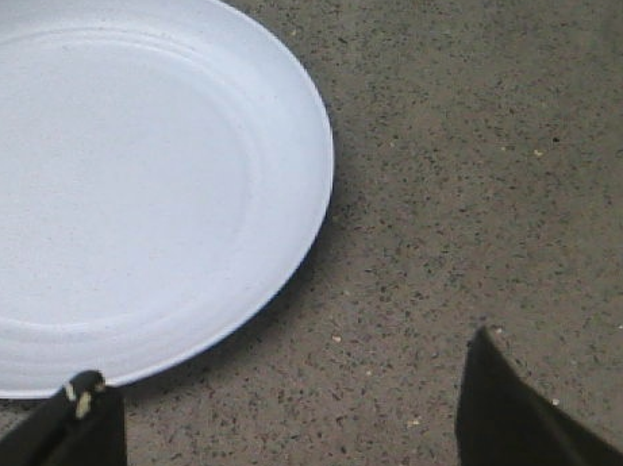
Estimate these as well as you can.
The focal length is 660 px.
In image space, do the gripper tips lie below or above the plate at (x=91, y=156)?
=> below
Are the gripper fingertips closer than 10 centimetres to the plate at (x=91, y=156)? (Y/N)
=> N
